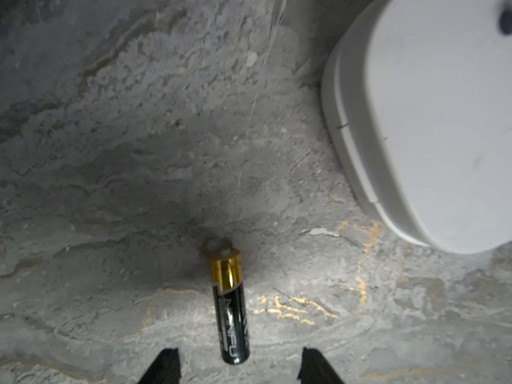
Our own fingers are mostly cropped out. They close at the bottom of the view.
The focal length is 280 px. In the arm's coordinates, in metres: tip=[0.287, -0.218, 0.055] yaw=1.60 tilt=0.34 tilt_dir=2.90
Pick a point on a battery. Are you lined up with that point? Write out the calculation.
Battery: pixel (224, 256)
Going straight down, the gripper lands at: (236, 322)
Error right in the image ≈ -0.004 m
Error up in the image ≈ 0.028 m
Image right, in the arm's axes = (cos(yaw), sin(yaw)) = (cos(1.60), sin(1.60)) = (-0.029, 1.000)
Image up, in the arm's axes = (-sin(yaw), cos(yaw)) = (-1.000, -0.029)
Move = error right * image right + error up * image up = -0.004 * (-0.029, 1.000) + 0.028 * (-1.000, -0.029) = (-0.028, -0.005) m
New position = tip + move = (0.287, -0.218) + (-0.028, -0.005) = (0.259, -0.223) m
Length of the move = sqrt((-0.028)^2 + (-0.005)^2) = 0.028 m
Lined up (within 0.02 m)? 0.028 >= 0.02, so no
